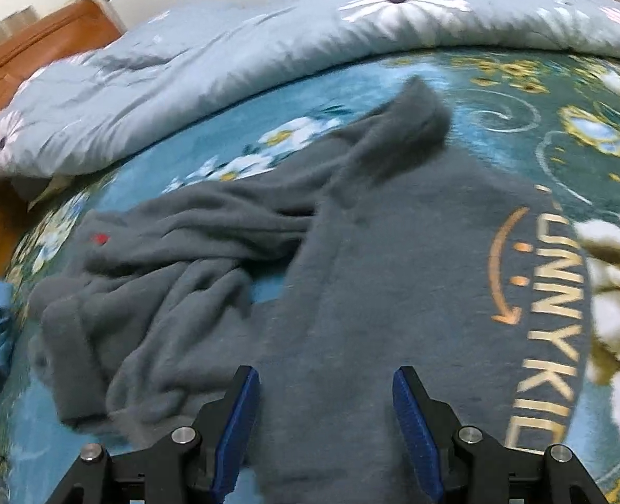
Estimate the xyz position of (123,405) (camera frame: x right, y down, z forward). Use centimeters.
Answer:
(-11.1, 8.5, 15.0)

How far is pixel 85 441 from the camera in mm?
196

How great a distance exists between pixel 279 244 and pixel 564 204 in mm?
202

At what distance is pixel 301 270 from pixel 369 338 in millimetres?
52

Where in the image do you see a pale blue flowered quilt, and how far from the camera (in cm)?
[220, 67], 47.4 cm

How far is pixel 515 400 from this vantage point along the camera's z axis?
0.111 meters

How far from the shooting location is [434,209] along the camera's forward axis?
18.9cm

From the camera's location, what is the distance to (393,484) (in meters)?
0.112

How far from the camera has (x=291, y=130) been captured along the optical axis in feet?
1.158

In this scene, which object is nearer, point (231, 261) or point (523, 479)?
point (523, 479)

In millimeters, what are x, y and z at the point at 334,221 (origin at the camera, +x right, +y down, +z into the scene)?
(15, -18, 195)

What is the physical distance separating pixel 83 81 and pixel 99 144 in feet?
0.991

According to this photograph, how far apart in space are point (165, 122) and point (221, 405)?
532 millimetres

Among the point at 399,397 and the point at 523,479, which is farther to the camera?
the point at 399,397

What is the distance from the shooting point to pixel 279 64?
42.7 cm

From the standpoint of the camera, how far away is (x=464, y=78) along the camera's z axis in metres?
0.314

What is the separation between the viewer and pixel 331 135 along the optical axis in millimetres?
245

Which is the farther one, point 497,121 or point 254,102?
point 254,102
